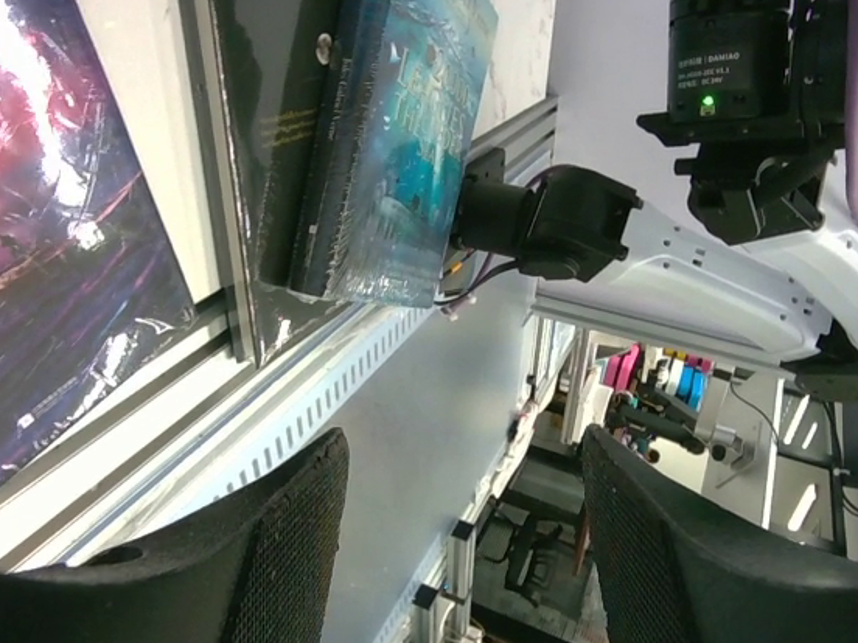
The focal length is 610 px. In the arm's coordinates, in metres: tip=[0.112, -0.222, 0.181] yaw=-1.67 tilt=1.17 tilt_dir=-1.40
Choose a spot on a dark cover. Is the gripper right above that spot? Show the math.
Dark cover: at (73, 286)
Where the gripper would land: (30, 295)
Offset right in the image ≈ 0.015 m
Offset up in the image ≈ -0.005 m
Image right, in the arm's axes = (cos(yaw), sin(yaw)) = (cos(-1.67), sin(-1.67)) = (-0.099, -0.995)
Image up, in the arm's axes = (-sin(yaw), cos(yaw)) = (0.995, -0.099)
Move = offset right * image right + offset up * image up = 0.015 * (-0.099, -0.995) + (-0.005) * (0.995, -0.099) = (-0.006, -0.014) m
Target = tip + move = (0.112, -0.222) + (-0.006, -0.014) = (0.106, -0.236) m
Distance to move = sqrt((-0.006)^2 + (-0.014)^2) = 0.015 m
Lined up (within 0.02 m)? 0.015 < 0.02, so yes
